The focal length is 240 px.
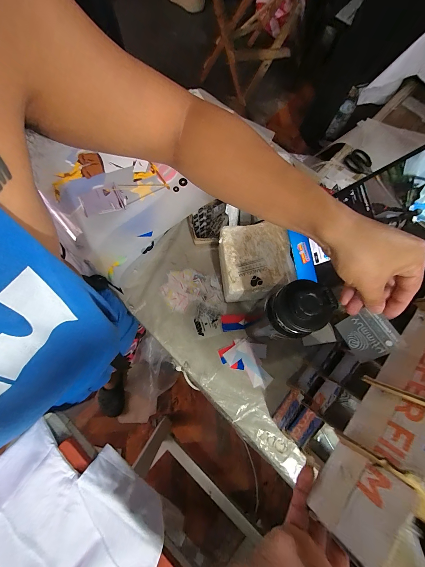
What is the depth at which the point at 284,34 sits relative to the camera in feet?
5.90

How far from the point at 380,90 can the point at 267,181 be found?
2.918 ft

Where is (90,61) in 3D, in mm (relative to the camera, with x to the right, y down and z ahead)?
(-93, -169, 182)

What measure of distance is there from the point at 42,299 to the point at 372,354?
1.237 feet

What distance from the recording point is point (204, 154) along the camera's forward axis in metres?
0.26

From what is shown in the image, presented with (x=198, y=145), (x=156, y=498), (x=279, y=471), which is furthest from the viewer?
(x=279, y=471)

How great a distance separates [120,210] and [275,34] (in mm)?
2383

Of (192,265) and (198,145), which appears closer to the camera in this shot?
(198,145)

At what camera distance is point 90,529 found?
338 mm

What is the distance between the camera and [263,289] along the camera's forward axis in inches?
18.28

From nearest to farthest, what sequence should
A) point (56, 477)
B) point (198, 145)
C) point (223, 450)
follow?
point (198, 145)
point (56, 477)
point (223, 450)

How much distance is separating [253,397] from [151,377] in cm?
28.7

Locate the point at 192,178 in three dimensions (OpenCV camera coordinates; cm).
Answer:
(-2.5, -13.4, 30.3)

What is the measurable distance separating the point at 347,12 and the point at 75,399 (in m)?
2.16

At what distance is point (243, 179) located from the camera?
261 millimetres

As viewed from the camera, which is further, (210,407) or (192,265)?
(210,407)

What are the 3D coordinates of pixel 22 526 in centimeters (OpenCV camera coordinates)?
(-26.9, 34.4, 33.7)

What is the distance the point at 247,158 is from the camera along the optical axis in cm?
24.9

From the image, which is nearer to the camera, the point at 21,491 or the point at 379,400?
the point at 379,400

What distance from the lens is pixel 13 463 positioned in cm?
36.9

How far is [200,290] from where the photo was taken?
1.840ft

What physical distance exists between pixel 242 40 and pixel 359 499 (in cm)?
228.3

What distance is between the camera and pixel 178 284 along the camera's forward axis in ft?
1.85
